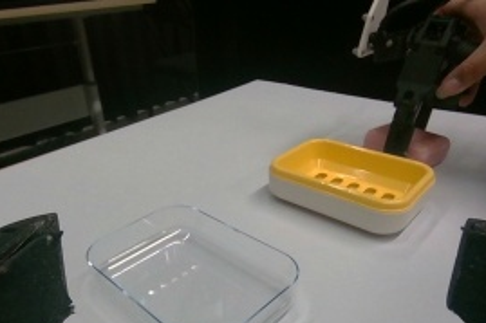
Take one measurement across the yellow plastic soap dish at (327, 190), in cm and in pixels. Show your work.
True span: about 12.8 cm
Opposite edges: (272, 166), (421, 203)
Apparent span = sqrt((421 - 272)^2 + (203 - 166)^2) = 154 px
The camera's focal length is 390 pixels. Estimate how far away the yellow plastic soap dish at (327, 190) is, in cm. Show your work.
Depth = focal length * true span / apparent span = 390 * 12.8 / 154 = 32.4 cm
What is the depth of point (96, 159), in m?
0.48
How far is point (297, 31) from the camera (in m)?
0.96
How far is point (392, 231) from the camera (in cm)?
31.2
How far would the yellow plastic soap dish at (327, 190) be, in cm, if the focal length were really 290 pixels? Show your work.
Depth = focal length * true span / apparent span = 290 * 12.8 / 154 = 24.1 cm
